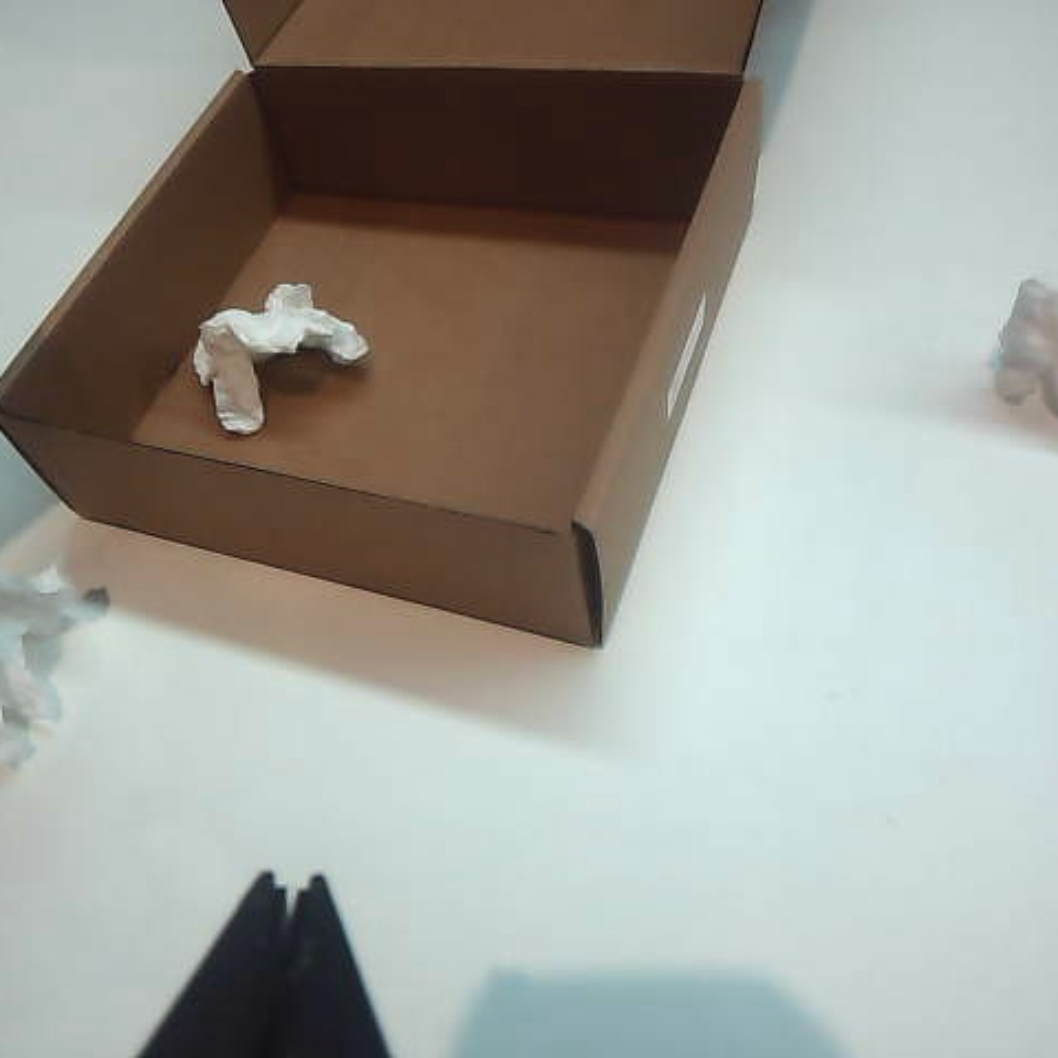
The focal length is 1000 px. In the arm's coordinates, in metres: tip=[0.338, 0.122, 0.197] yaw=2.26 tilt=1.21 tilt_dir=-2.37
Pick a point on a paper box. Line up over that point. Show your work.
Paper box: at (660, 441)
Spot straight below the gripper: below the image
Gap right in the image ≈ 0.058 m
Gap up in the image ≈ 0.175 m
Image right, in the arm's axes = (cos(yaw), sin(yaw)) = (cos(2.26), sin(2.26)) = (-0.636, 0.772)
Image up, in the arm's axes = (-sin(yaw), cos(yaw)) = (-0.772, -0.636)
Move = gap right × image right + gap up × image up = 0.058 × (-0.636, 0.772) + 0.175 × (-0.772, -0.636) = (-0.172, -0.067) m
Goal = tip + move = (0.338, 0.122) + (-0.172, -0.067) = (0.166, 0.055) m
Length of the move = √((-0.172)² + (-0.067)²) = 0.185 m
Lined up before the move (within 0.02 m)? 0.185 ≥ 0.02, so no
